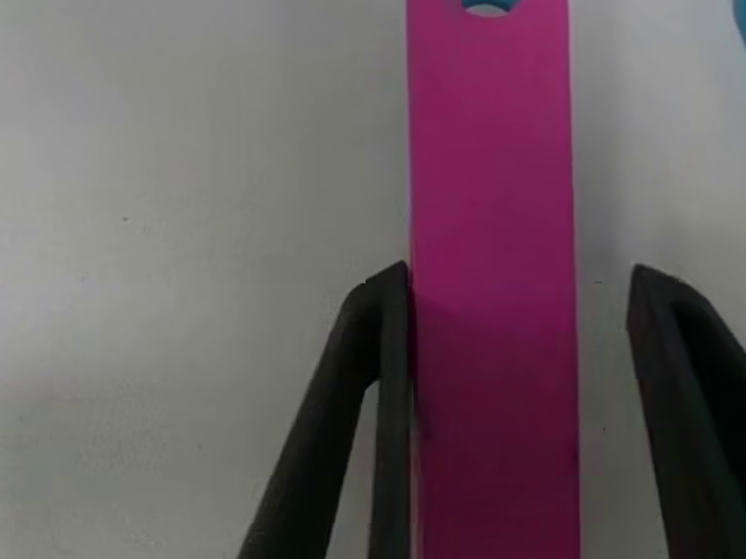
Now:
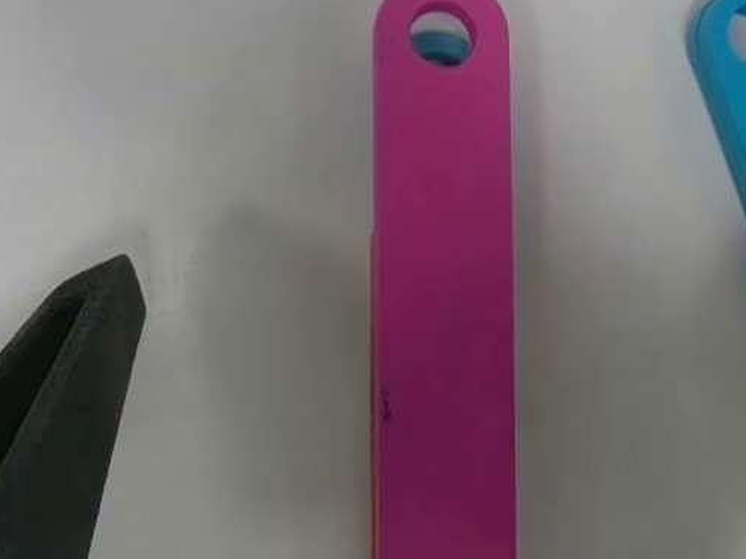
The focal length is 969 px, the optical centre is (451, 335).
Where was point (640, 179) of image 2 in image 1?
[684, 157]
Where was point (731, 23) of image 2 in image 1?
out of view
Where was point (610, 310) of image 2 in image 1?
hidden
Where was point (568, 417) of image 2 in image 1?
[605, 425]
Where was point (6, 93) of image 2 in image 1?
out of view
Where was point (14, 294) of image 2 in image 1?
out of view
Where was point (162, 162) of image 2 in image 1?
[148, 142]
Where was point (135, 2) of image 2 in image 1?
out of view
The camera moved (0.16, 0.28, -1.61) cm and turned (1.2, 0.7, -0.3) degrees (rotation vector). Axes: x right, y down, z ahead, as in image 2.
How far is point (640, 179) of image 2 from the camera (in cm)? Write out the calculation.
Match in image 1: (684, 157)
Lens distortion: small
Corrected for the turn = (684, 157) rotated by (-1.2, -0.7, 0.3) degrees = (672, 180)
Disparity in x = 672 - 640 = 32 px
Pixels from centre = 672 - 451 = 221 px
Depth = (focal length × move right - pixels from centre × move ahead) / disparity = (969 × 0.16 - 221 × (-1.61)) / 32 = (155.04 - (-355.81)) / 32 = 510.85 / 32 = 16.0 cm
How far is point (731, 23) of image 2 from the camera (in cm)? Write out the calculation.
Match in image 1: out of view, so can't triangulate
Estimated depth ≈ 16.1 cm
